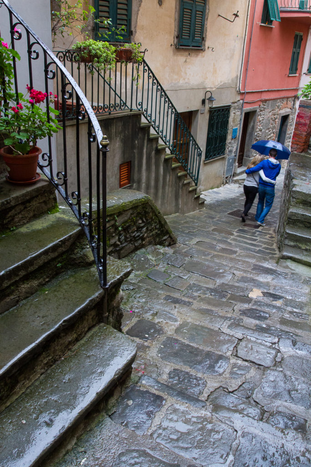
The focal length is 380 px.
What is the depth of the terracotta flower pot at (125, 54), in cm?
625.4
